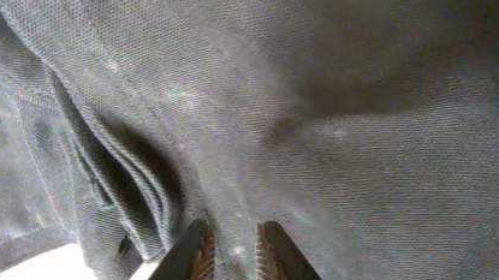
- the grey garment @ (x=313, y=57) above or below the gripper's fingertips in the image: above
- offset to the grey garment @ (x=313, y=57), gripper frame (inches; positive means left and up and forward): (-0.8, +1.5, +1.1)
